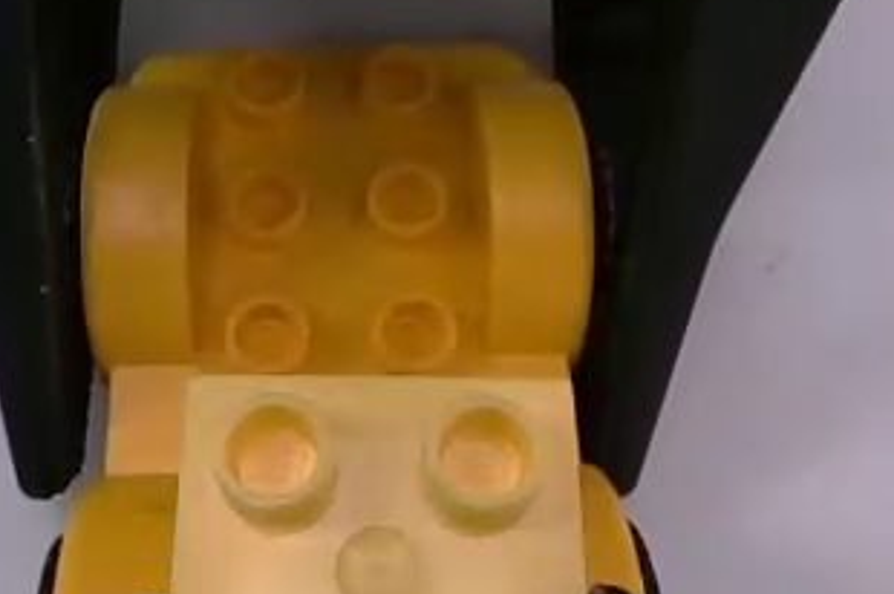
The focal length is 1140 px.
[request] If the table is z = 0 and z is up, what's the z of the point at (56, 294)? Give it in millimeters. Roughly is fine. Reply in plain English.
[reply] The point at (56, 294) is 32 millimeters above the table.
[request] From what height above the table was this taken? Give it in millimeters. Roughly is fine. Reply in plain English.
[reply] The camera is 139 millimeters above the table.
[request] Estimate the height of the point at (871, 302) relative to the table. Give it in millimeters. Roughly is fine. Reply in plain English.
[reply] Relative to the table, the height of the point at (871, 302) is 0 millimeters.
